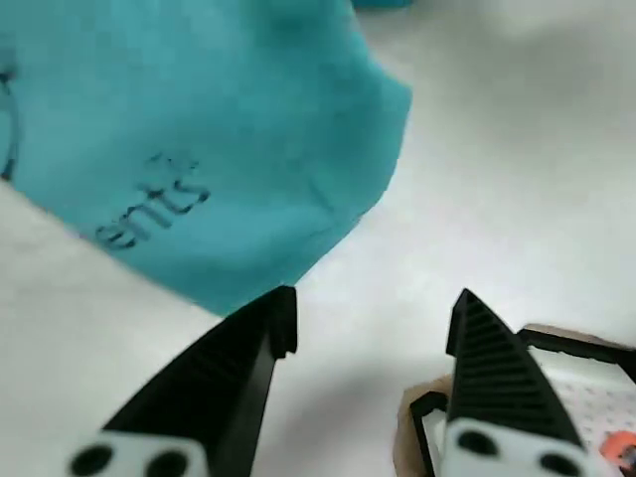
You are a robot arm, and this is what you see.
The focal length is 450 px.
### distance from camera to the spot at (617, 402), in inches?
8.1 in.

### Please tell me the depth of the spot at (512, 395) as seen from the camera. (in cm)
8.7 cm.

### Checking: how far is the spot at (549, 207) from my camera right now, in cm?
17.9 cm.

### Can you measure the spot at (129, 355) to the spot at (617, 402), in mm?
227 mm.

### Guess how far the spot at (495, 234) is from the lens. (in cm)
18.4 cm.

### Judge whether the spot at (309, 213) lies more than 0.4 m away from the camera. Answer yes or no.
No.

